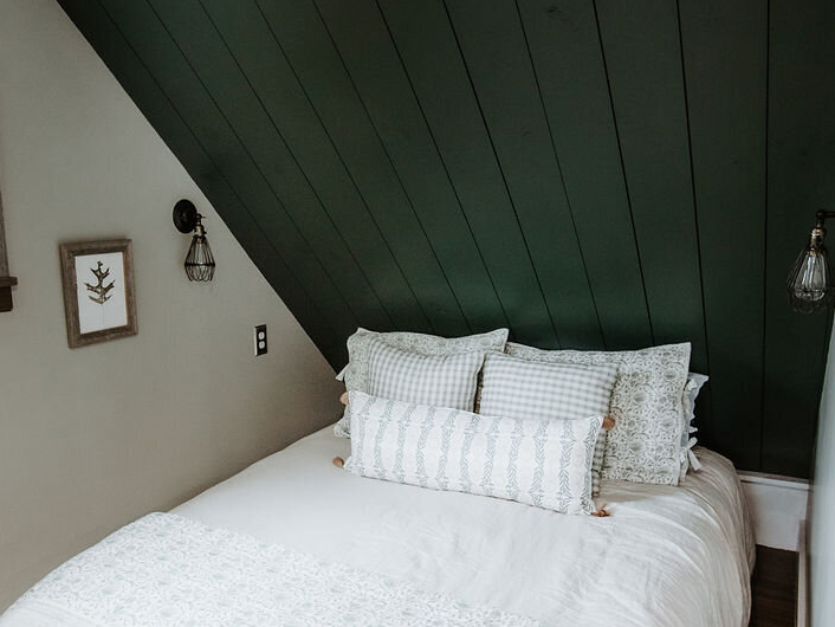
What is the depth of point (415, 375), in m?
2.607
